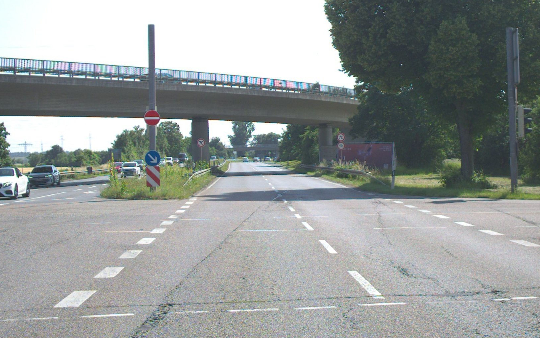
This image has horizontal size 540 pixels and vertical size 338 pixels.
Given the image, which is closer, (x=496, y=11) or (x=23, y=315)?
(x=23, y=315)

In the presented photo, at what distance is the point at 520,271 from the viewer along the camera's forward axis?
49.7 ft

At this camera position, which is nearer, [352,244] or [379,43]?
[352,244]

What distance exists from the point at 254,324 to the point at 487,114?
45.7 metres

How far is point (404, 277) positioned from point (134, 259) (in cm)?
454

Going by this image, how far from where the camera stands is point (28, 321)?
34.6ft

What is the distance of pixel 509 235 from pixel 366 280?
857 centimetres

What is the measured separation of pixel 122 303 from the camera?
11.8 metres

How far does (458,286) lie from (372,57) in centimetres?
3901

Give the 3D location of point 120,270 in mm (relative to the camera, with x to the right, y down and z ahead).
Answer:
(-2034, 1370, 15465)

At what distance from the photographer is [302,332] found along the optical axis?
393 inches

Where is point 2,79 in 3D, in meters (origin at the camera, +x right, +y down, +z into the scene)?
(-16.02, -5.33, 68.29)

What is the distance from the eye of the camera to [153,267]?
16004 mm

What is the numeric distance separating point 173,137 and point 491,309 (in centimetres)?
3165

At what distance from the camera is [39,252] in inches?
725

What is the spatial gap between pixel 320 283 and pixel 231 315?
2954 mm

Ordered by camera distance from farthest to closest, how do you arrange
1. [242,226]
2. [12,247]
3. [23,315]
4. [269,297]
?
[242,226] > [12,247] > [269,297] > [23,315]

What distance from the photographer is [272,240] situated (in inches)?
820

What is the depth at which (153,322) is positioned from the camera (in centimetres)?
1055

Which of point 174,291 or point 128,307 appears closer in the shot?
point 128,307

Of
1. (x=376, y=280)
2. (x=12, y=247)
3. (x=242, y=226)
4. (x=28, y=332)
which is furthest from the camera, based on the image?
(x=242, y=226)

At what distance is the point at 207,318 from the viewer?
10.8 meters

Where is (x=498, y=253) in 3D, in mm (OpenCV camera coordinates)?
(3617, 1324, 18049)
